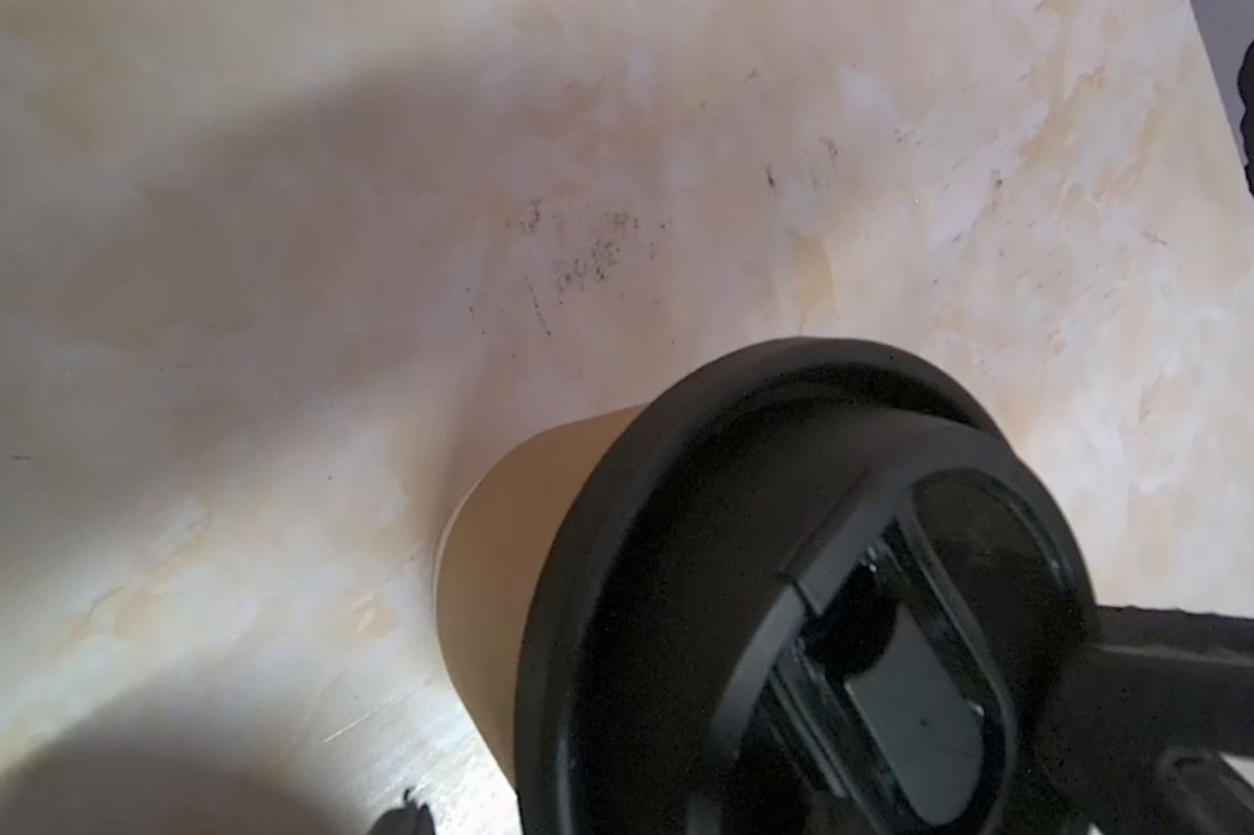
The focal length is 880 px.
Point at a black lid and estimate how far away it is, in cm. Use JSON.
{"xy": [808, 597], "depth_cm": 9.8}
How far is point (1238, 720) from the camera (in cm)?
11.0
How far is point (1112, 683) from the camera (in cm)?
11.9
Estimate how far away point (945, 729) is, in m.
0.108
